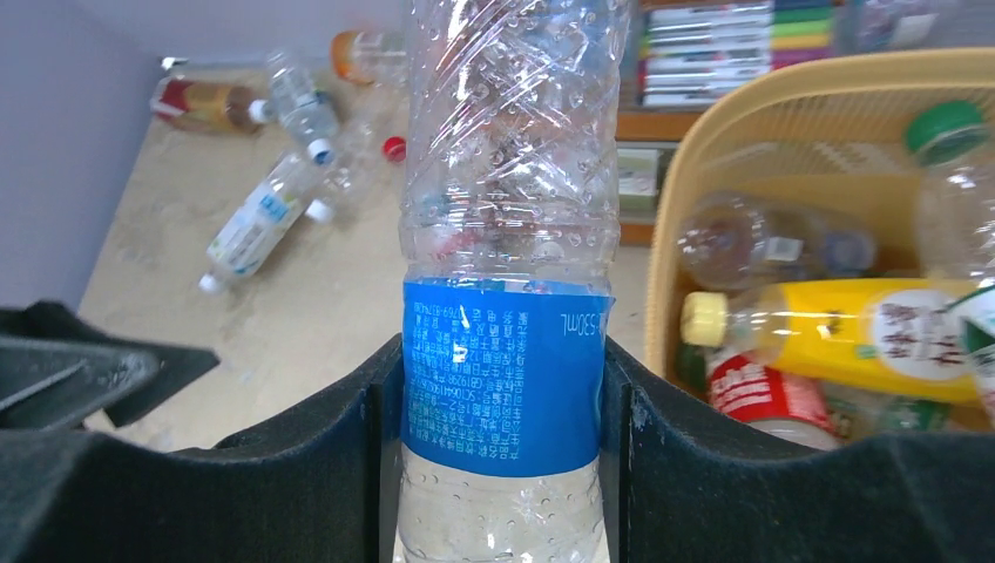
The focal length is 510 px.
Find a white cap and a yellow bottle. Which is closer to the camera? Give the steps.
White cap: pixel (319, 210), depth ≈ 61.3 cm
Yellow bottle: pixel (861, 333), depth ≈ 25.5 cm
Comparison: 25.5 < 61.3
Closer: yellow bottle
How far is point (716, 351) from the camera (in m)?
0.327
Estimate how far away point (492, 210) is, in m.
0.107
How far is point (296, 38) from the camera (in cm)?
71.7
